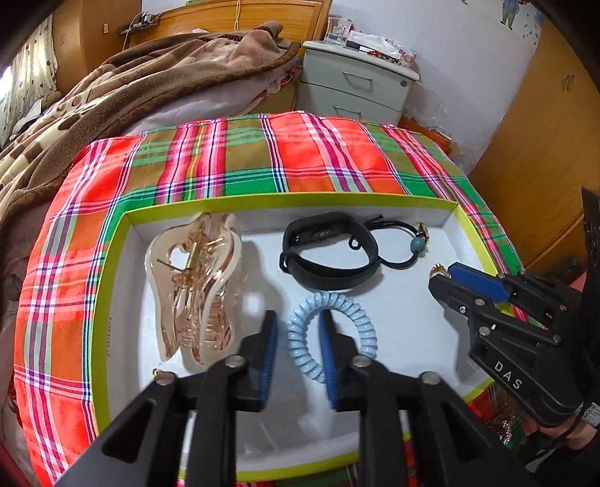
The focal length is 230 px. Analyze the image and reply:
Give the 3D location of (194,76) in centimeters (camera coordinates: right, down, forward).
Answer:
(-22.9, -40.6, 35.9)

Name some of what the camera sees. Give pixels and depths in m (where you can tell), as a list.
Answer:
- black wristband (326, 254): 0.162 m
- grey nightstand (356, 82): 0.603 m
- teal bead (418, 244): 0.168 m
- light blue coil hair tie (297, 333)
- plaid cloth (263, 160): 0.201 m
- brown blanket (131, 85)

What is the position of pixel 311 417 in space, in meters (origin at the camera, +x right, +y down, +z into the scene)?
(0.008, 0.088, 0.104)

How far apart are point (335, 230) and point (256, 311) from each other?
0.078 m

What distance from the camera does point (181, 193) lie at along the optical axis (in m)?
0.176

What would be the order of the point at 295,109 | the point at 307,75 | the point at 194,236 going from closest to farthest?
the point at 194,236 → the point at 307,75 → the point at 295,109

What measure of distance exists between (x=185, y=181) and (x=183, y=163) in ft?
0.104

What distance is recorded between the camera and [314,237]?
159mm

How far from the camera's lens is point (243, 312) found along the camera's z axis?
132 millimetres

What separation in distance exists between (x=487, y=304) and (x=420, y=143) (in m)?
0.312

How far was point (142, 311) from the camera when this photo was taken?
0.396 ft

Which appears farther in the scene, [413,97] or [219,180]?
[413,97]

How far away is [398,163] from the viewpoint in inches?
9.77

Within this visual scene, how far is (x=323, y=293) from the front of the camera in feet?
0.461

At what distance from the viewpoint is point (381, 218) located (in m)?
0.177

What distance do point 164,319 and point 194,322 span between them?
14mm

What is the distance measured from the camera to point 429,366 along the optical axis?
0.127m

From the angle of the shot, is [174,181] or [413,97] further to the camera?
[413,97]
